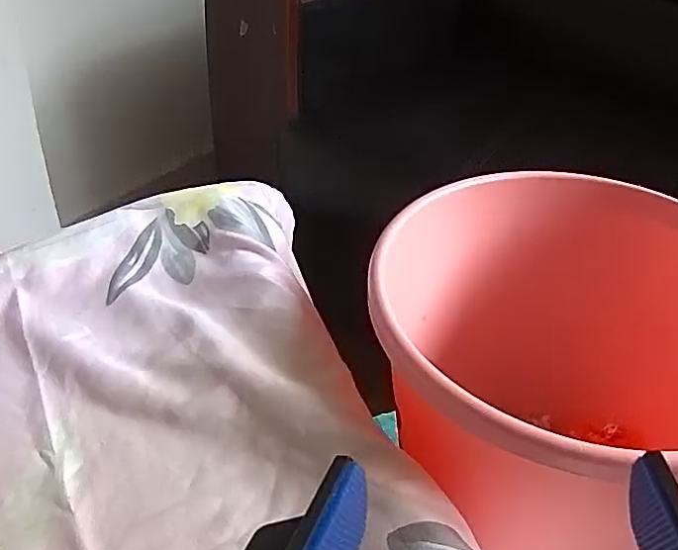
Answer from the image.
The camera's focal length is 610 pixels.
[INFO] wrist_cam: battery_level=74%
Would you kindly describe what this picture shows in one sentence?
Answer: A gripper with two blue-padded fingers is held near a pale floral fabric item and an open pink bin, with a dark area and a pale wall behind them.
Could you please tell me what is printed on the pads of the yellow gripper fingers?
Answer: The pads are blue, not yellow, with no visible print.
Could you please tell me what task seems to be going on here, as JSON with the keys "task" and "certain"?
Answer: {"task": "possibly putting something into or taking something out of the pink bin", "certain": false}
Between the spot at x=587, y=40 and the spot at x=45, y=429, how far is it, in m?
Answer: 0.97
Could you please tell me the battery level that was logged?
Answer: 74%
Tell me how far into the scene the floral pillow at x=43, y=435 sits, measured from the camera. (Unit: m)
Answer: 0.25
